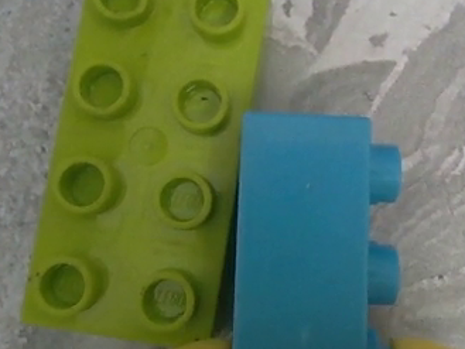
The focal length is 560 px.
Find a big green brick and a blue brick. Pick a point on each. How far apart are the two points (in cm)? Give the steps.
Big green brick: at (150, 182), depth ≈ 9.1 cm
Blue brick: at (304, 287), depth ≈ 7.8 cm
Difference in the image plane ≈ 2.9 cm
Depth difference = 9.1 - 7.8 = 1.3 cm
Total distance = √(difference in the image plane² + depth difference²) = √(2.9² + 1.3²) = 3.2 cm
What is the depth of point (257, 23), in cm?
9.5
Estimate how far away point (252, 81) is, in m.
0.093
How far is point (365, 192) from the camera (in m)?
0.080
